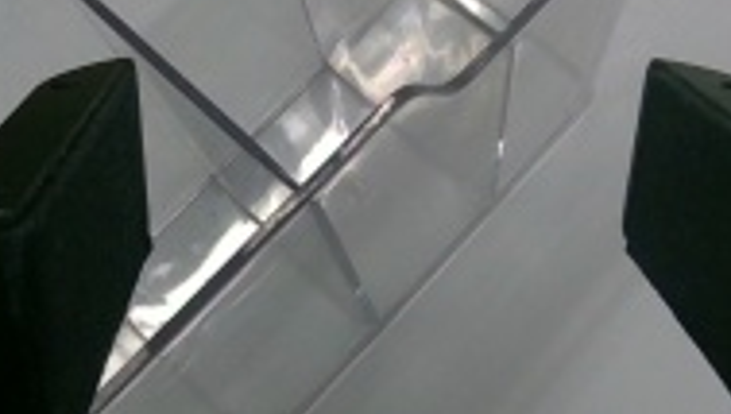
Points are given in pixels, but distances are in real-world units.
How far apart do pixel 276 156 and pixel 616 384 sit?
3.87 inches

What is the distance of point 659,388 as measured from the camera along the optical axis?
0.19 metres

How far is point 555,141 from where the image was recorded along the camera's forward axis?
211 mm

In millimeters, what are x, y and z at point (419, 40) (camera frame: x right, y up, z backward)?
(14, 44, -221)

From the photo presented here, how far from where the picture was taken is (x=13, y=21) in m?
0.13

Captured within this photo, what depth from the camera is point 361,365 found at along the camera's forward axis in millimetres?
198

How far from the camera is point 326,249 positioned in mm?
130

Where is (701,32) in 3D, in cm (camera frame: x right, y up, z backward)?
(8.6, 4.5, -21.7)

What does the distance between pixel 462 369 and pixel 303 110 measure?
78 millimetres

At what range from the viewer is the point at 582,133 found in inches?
8.34

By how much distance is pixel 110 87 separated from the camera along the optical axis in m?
0.09

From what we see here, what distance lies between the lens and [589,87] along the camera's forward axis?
0.20 metres

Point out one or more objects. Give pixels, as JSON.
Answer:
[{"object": "transparent organizer box", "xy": [284, 137]}]
